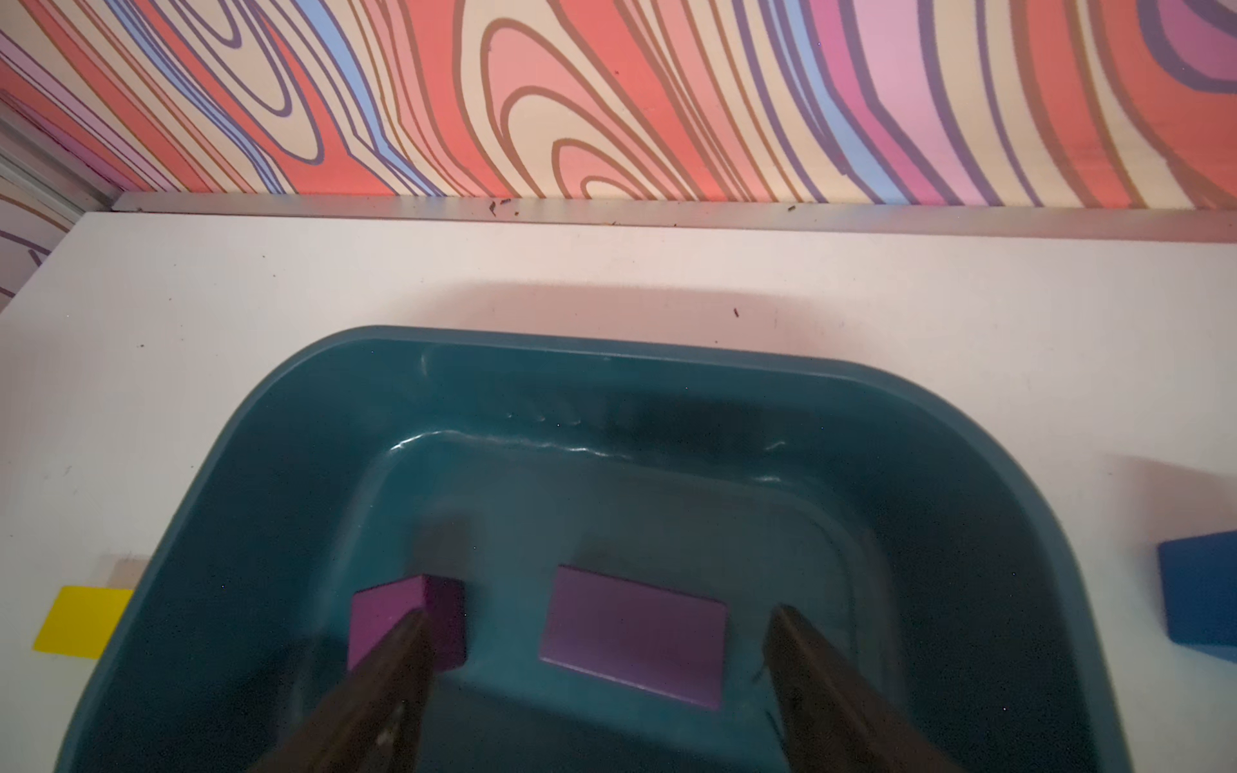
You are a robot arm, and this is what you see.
If a spotlight sweeping sideways lit the purple cube near (x=381, y=615) first and then the oblong purple brick near (x=632, y=636), which way was it moving, left or right?
(a) right
(b) left
a

Starting above the oblong purple brick near (x=632, y=636), does the gripper need to move left in the image to reach the purple cube near (x=381, y=615)?
(a) yes
(b) no
a

